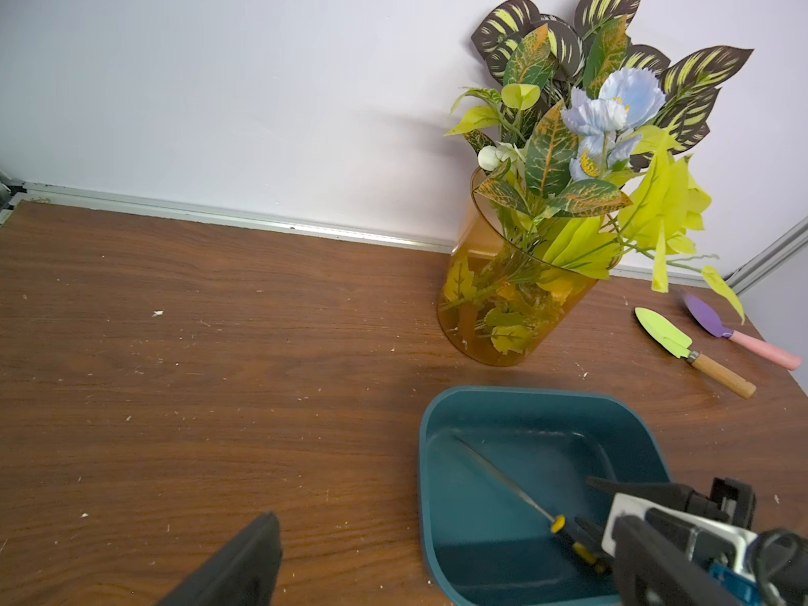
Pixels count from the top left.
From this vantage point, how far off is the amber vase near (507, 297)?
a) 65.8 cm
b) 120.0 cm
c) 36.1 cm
c

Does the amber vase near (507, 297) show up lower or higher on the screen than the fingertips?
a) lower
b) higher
b

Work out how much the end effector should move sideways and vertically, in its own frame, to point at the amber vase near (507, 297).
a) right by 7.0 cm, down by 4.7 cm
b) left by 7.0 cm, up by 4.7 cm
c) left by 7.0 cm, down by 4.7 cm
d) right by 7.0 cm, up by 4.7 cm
a

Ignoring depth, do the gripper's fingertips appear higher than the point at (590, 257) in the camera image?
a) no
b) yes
a

